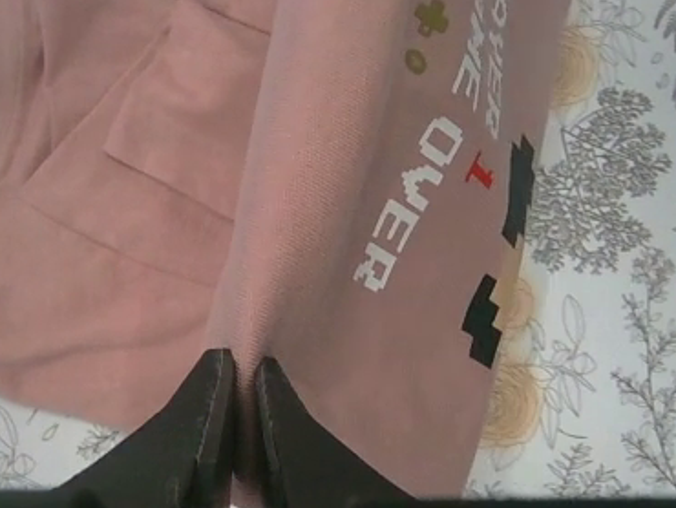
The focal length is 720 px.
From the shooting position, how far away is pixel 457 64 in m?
0.216

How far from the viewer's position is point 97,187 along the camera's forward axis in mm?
303

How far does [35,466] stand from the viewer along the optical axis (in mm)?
288

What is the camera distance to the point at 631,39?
1.084ft

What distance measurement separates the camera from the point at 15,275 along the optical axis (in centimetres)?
29.6

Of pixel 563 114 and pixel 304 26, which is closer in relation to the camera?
pixel 304 26

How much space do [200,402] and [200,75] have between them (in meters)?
0.229

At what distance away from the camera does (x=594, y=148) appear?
0.323 meters

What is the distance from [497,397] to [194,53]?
197 millimetres

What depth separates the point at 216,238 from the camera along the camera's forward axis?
1.000 feet

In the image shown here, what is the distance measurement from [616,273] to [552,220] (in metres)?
0.035

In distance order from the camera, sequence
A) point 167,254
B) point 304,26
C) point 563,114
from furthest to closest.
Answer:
point 563,114 → point 167,254 → point 304,26

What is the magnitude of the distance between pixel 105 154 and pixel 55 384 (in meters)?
0.102

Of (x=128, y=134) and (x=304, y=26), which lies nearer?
(x=304, y=26)

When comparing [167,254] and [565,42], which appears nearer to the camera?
[167,254]

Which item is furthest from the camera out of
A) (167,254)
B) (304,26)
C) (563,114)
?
(563,114)

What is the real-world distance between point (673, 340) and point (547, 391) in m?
0.057

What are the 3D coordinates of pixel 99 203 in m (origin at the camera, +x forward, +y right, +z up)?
(0.303, -0.104, 0.022)

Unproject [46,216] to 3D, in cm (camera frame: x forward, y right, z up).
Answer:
(30.0, -12.7, 1.7)

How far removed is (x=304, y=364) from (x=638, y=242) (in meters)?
0.210

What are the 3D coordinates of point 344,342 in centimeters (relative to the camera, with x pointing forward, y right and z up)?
(17.6, 0.1, -2.2)

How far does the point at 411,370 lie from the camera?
206 mm

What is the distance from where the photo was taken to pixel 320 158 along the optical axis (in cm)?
15.6
